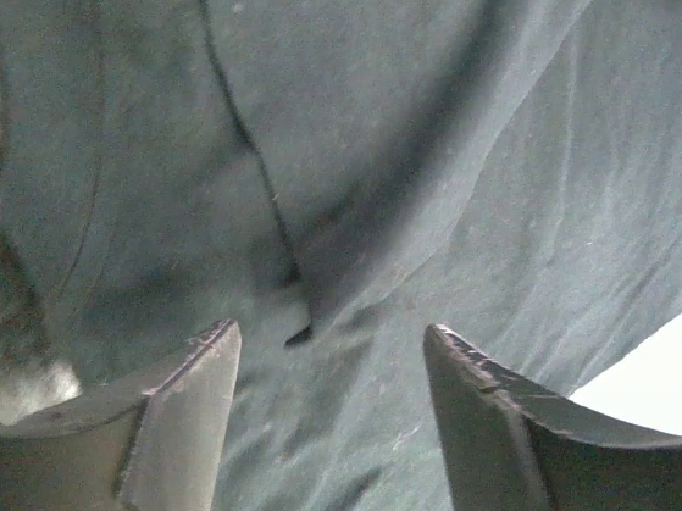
Q1. Guess how far the surface at <115, 492> is from the lens. Round it. Spell it out.
A1. Seven centimetres

Q2. Work out how far the surface at <564, 22> is from the camera's viewpoint. Round it. Spell it out.
A2. Twenty-four centimetres

Q3. please estimate depth for the surface at <278, 35>
Round it. Spell it out.
A3. Fifteen centimetres

Q4. Could you figure out which of the surface at <527, 10> and the surface at <134, 299> is farther away?
A4. The surface at <527, 10>

Q5. Compare the depth of the surface at <173, 442> and the surface at <616, 468>; which is closer to the camera?
A5. The surface at <616, 468>

